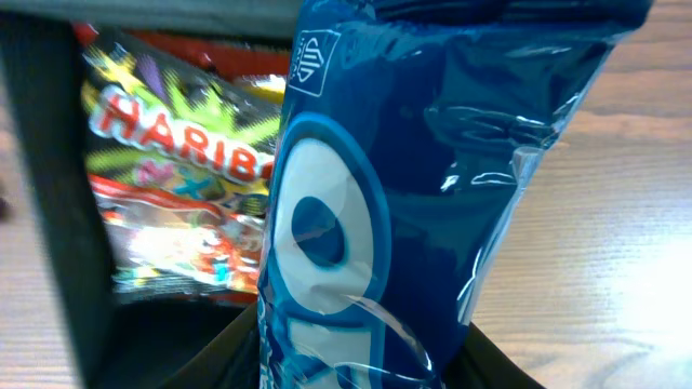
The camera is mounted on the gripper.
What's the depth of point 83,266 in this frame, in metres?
approx. 0.171 m

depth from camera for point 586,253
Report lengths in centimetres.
approx. 26.2 cm

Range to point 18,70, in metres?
approx. 0.135 m

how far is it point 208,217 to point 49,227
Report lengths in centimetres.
approx. 6.7 cm

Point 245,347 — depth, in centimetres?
approx. 7.2 cm

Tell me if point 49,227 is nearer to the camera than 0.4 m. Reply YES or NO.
YES

